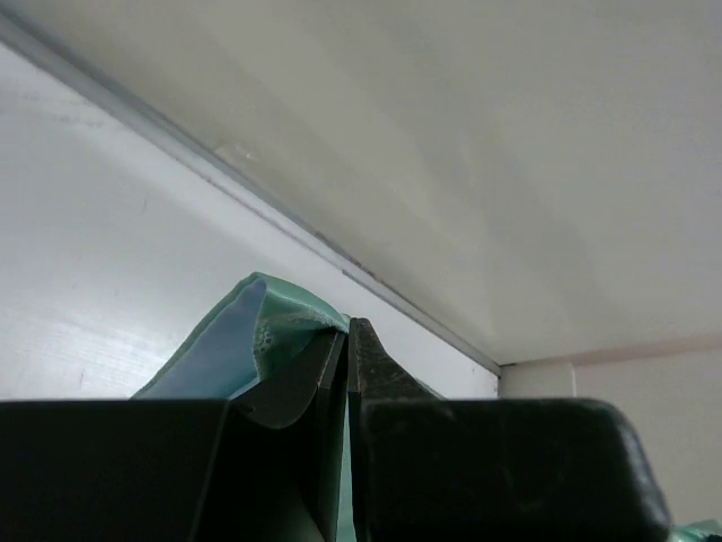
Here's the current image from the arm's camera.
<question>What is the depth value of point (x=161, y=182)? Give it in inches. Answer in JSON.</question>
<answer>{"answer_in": 18.0}</answer>
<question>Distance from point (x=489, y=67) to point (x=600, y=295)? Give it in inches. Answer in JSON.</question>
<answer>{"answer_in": 17.9}</answer>
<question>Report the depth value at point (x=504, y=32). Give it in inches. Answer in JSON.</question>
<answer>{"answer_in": 13.5}</answer>
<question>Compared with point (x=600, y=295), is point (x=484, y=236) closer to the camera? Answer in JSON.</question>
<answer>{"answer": true}</answer>
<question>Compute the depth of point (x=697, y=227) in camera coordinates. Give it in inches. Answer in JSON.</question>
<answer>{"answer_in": 20.0}</answer>
